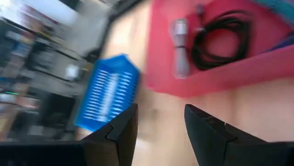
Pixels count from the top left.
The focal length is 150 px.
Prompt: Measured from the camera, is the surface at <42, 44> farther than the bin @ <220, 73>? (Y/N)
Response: Y

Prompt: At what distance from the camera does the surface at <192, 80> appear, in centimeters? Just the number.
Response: 15.9

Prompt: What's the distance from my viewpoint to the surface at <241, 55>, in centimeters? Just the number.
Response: 18.2

